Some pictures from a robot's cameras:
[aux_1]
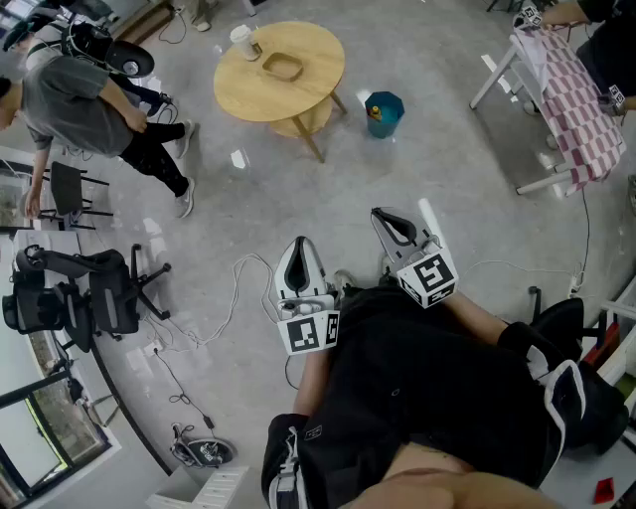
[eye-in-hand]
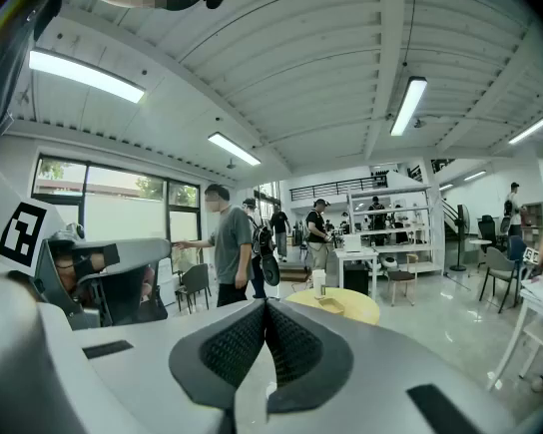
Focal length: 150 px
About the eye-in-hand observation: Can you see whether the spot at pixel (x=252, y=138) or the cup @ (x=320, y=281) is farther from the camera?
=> the spot at pixel (x=252, y=138)
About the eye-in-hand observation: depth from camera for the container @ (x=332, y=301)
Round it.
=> 0.9 metres
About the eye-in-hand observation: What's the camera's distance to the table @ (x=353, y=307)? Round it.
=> 0.8 metres
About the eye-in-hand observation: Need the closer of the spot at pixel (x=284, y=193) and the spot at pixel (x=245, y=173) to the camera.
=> the spot at pixel (x=245, y=173)
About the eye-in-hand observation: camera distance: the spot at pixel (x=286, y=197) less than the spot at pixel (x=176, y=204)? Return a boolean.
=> false
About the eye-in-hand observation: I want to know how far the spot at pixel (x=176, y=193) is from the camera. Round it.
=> 3.2 metres
